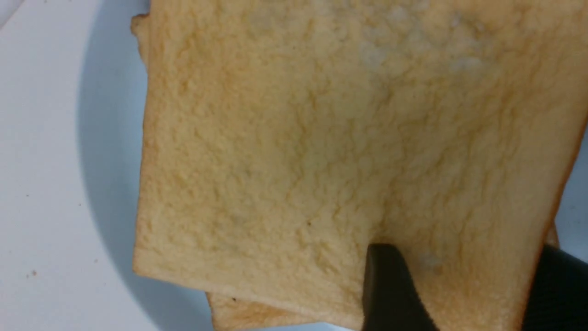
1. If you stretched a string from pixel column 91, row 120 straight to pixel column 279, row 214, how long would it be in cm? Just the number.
7.9
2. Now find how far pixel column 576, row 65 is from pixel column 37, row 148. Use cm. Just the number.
19.7
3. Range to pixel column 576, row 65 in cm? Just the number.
10.1
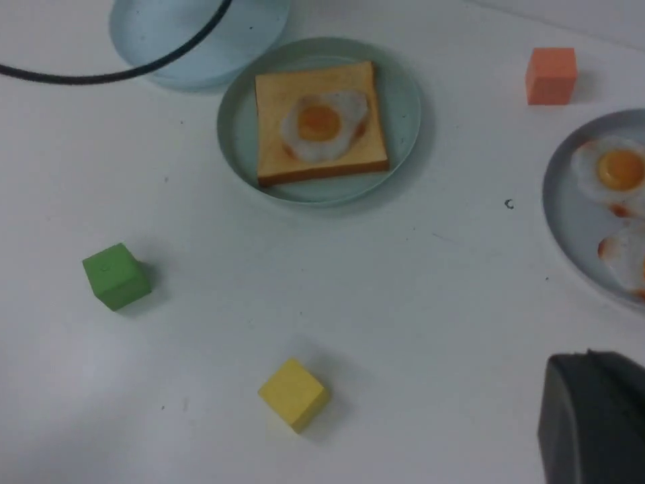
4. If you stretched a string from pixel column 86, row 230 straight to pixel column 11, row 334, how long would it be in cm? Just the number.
10.6
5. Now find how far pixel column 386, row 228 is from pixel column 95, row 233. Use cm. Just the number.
25.7
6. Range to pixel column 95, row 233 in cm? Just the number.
54.9
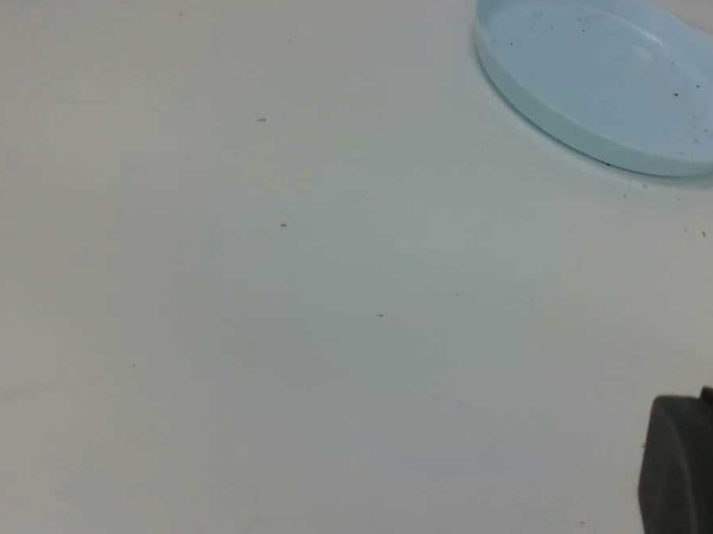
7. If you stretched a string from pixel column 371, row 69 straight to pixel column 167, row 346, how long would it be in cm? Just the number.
20.2
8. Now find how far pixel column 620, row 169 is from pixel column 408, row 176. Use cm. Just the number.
12.7
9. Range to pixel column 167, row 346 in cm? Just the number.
24.1
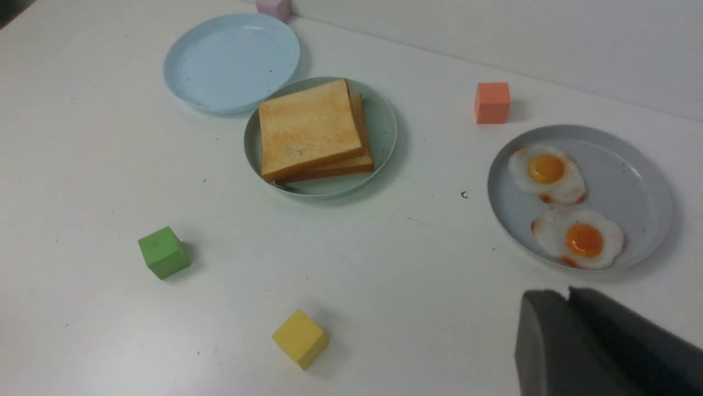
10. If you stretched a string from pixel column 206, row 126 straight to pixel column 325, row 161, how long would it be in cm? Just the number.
19.5
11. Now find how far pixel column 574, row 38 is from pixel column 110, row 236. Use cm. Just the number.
58.0
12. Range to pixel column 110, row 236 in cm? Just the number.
56.8
